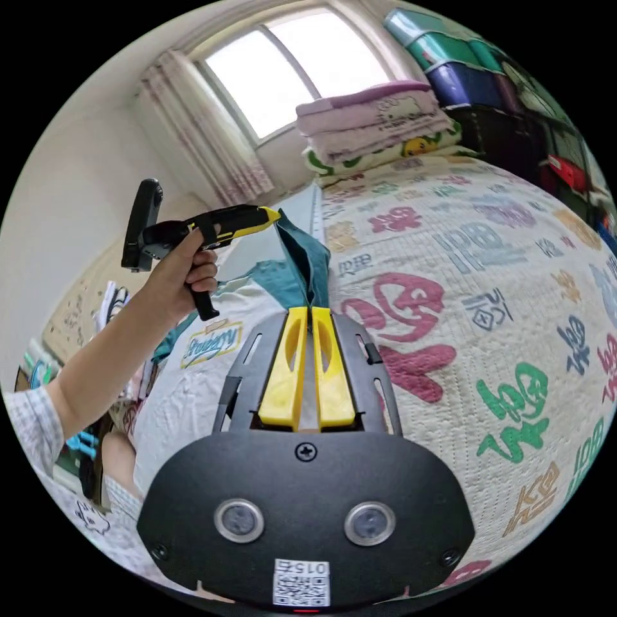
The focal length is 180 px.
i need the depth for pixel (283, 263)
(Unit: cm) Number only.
52.9

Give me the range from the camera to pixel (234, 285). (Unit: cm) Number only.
59.1

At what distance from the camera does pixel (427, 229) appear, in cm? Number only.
37.8

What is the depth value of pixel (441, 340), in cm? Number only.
22.2

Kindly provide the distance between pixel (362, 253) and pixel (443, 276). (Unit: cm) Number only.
20.9

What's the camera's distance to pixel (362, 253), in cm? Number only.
43.5

